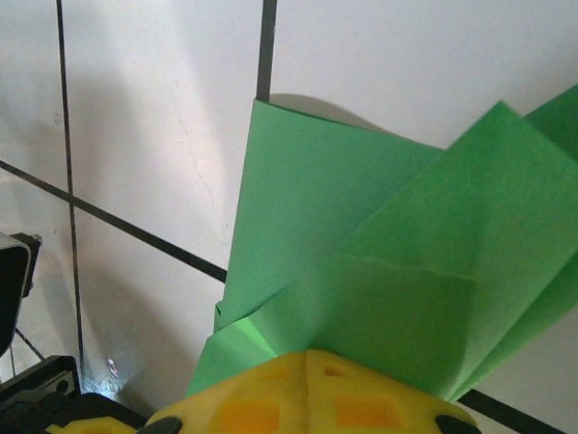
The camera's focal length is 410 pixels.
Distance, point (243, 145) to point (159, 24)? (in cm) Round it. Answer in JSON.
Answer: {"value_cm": 4}
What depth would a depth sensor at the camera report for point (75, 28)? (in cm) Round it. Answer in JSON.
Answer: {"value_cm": 14}
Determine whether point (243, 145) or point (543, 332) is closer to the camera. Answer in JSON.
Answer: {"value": "point (543, 332)"}
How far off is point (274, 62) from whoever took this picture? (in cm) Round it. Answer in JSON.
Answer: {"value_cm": 9}
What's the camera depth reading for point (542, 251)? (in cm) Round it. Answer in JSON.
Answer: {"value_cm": 6}
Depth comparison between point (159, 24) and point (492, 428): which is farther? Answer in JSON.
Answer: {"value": "point (159, 24)"}
